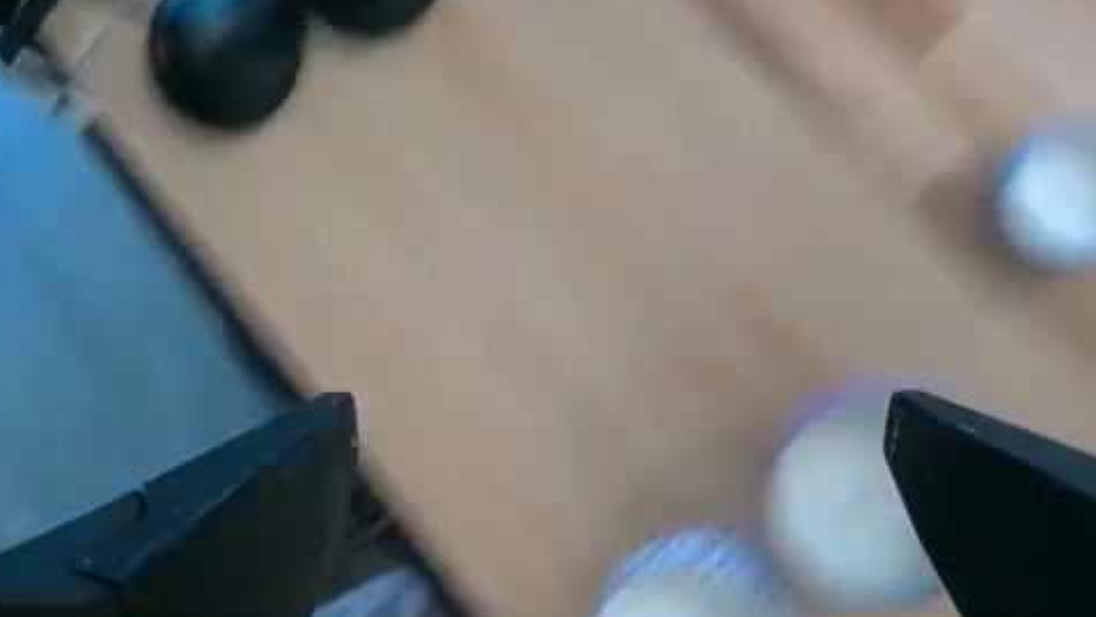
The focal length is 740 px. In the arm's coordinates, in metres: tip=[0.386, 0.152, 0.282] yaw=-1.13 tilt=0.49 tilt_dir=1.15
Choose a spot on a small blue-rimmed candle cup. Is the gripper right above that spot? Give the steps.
Small blue-rimmed candle cup: at (1085, 175)
Spot straight below the gripper: (741, 349)
Gap right in the image ~ 0.135 m
Gap up in the image ~ 0.071 m
Image right, in the arm's axes = (cos(yaw), sin(yaw)) = (cos(-1.13), sin(-1.13)) = (0.427, -0.904)
Image up, in the arm's axes = (-sin(yaw), cos(yaw)) = (0.904, 0.427)
Move = gap right * image right + gap up * image up = 0.135 * (0.427, -0.904) + 0.071 * (0.904, 0.427) = (0.122, -0.092) m
New position = tip + move = (0.386, 0.152) + (0.122, -0.092) = (0.508, 0.060) m
Distance to move = sqrt(0.122**2 + (-0.092)**2) = 0.153 m
Lined up (within 0.02 m)? 0.153 >= 0.02, so no
